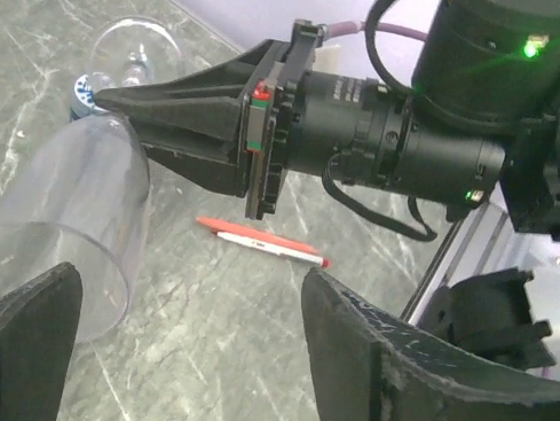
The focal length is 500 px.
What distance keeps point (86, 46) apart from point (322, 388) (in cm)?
62.8

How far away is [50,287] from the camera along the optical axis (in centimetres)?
11.6

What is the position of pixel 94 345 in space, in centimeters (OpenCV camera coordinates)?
(-16.6, 12.1, 42.3)

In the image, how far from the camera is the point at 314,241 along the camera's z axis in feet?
1.925

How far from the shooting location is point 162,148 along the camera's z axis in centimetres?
25.5

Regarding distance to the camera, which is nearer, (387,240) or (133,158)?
(133,158)

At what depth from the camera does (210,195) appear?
0.567 metres

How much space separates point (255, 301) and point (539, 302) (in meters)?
0.248

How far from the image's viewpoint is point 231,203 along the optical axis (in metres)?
0.568

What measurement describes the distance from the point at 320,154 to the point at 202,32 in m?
0.551

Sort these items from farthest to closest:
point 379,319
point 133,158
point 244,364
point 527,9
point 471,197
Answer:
point 244,364
point 471,197
point 133,158
point 527,9
point 379,319

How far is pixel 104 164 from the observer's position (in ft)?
0.713

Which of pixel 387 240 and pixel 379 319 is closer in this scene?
pixel 379 319

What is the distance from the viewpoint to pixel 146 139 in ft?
0.831

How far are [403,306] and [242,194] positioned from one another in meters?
0.373

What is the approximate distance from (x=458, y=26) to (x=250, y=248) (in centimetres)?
37.4

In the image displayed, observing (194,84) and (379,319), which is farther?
(194,84)

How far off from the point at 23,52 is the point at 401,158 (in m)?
0.534

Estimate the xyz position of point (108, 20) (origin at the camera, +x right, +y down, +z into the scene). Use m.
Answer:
(-0.244, -0.270, 0.676)

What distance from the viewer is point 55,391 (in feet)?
0.394

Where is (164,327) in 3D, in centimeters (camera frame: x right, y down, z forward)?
(-11.0, 11.1, 45.8)

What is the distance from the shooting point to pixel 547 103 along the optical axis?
0.234 m

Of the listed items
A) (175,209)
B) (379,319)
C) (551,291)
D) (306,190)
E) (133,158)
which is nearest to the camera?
(379,319)
